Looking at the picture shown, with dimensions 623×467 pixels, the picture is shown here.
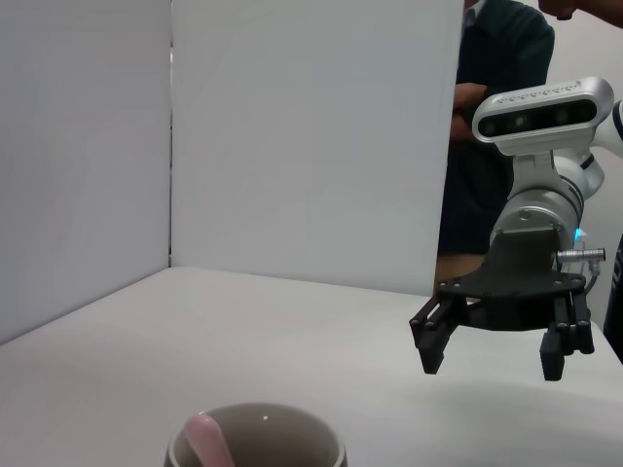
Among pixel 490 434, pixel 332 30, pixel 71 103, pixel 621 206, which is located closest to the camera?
pixel 490 434

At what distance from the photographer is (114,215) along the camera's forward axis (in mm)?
764

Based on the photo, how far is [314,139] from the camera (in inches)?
32.65

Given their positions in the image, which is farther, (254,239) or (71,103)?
(254,239)

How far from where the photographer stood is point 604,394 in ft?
1.803

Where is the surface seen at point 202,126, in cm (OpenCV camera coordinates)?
(-15.0, -16.1, 87.1)

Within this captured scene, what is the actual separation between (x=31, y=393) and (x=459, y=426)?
0.352 metres

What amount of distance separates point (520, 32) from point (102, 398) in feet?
4.353

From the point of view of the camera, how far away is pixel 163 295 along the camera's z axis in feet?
2.578

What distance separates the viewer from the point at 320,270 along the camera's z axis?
0.865 meters

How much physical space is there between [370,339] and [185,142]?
1.381ft

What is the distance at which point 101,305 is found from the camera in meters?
0.733

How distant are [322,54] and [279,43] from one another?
0.063 meters

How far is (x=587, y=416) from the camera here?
1.660ft

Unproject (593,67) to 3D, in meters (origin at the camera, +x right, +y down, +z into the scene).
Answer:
(0.913, -0.535, 1.897)

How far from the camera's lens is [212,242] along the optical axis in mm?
904

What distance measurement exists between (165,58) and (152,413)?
55.2 cm

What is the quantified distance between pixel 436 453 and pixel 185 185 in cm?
58.7

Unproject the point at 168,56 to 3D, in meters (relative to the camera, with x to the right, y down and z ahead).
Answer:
(-0.196, -0.259, 0.862)

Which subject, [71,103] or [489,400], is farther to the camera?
[71,103]

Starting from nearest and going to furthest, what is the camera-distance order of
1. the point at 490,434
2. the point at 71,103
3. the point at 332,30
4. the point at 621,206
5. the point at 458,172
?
the point at 490,434, the point at 71,103, the point at 332,30, the point at 458,172, the point at 621,206

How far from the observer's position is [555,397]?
1.770 ft

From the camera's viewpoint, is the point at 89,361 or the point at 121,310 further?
the point at 121,310
